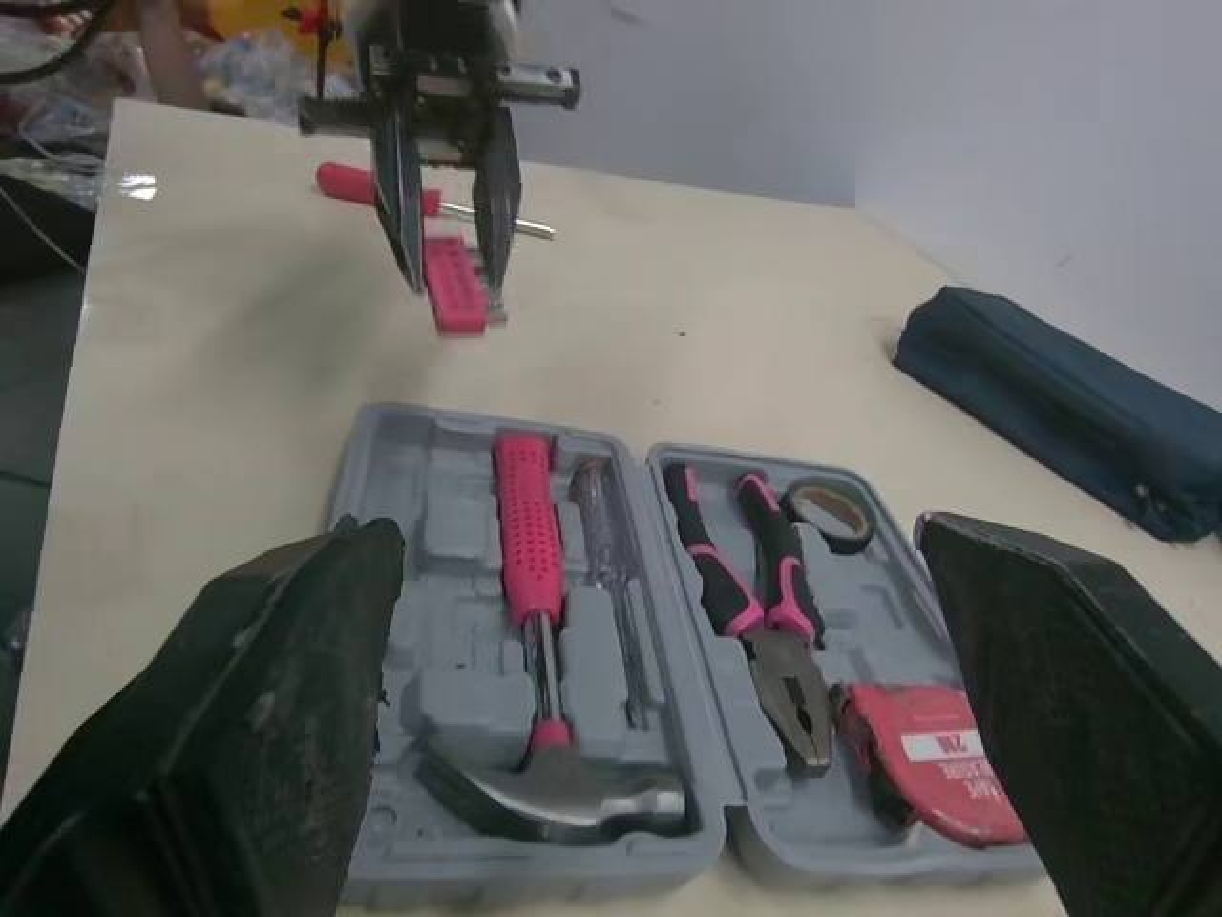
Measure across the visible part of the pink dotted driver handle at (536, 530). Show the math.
Actual span ~ 2.0 cm
Opposite edges: (502, 533), (557, 529)
Span in the image = sqrt((557 - 502)**2 + (533 - 529)**2) = 55 px
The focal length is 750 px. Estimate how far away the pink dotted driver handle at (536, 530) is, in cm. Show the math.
Distance from the camera = focal length * actual span / span in the image = 750 * 2.0 / 55 = 27.3 cm
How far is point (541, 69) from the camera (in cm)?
27.3
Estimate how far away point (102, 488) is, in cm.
26.2
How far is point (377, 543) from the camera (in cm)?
9.3
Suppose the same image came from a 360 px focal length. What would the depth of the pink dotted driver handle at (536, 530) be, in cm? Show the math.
Distance from the camera = focal length * actual span / span in the image = 360 * 2.0 / 55 = 13.1 cm
